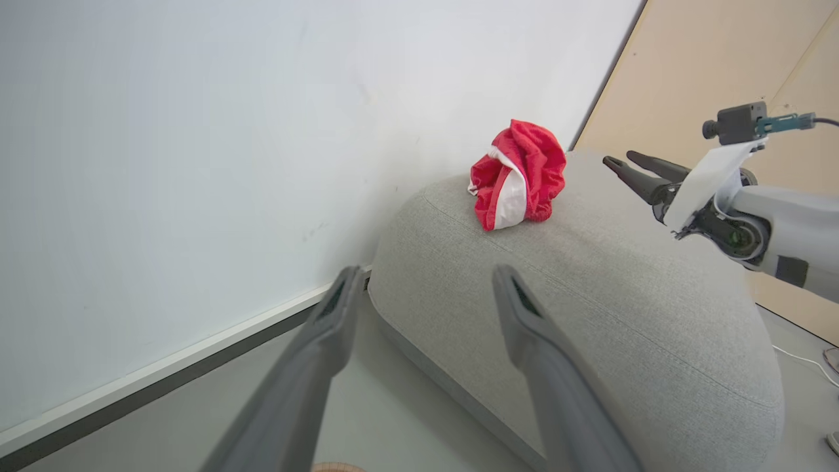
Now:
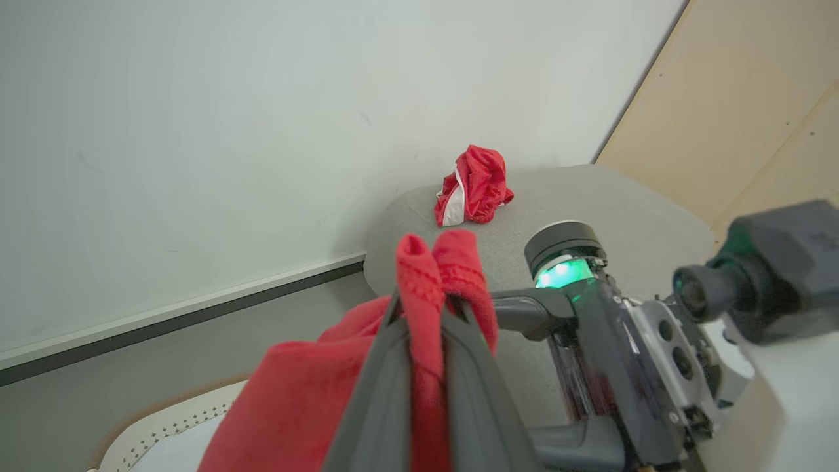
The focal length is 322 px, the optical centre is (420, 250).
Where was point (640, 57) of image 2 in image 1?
[616, 37]
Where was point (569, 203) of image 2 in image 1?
[610, 189]
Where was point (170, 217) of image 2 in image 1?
[74, 255]
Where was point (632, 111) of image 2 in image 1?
[608, 94]
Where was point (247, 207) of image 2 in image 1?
[203, 227]
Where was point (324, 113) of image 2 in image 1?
[311, 80]
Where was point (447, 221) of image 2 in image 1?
[499, 223]
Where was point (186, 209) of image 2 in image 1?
[101, 239]
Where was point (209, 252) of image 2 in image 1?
[148, 301]
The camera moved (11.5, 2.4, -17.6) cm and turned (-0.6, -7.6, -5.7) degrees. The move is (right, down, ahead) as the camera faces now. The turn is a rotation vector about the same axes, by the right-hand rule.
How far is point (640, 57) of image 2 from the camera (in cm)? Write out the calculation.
In image 1: (616, 37)
Lens distortion: small
With the camera's turn undone = (616, 37) rotated by (0.6, 7.6, 5.7) degrees = (706, 35)
Shift in x = 706 - 640 = 66 px
Pixels from centre = 706 - 420 = 286 px
Depth = (focal length · move right - pixels from centre · move ahead) / shift = (322 · 11.5 - 286 · (-17.6)) / 66 = (3703 - (-5033.6)) / 66 = 8736.6 / 66 = 132.4 cm
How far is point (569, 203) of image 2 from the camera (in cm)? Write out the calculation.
In image 1: (610, 189)
Lens distortion: small
With the camera's turn undone = (610, 189) rotated by (0.6, 7.6, 5.7) degrees = (679, 203)
Shift in x = 679 - 569 = 110 px
Pixels from centre = 679 - 420 = 259 px
Depth = (focal length · move right - pixels from centre · move ahead) / shift = (322 · 11.5 - 259 · (-17.6)) / 110 = (3703 - (-4558.4)) / 110 = 8261.4 / 110 = 75.1 cm
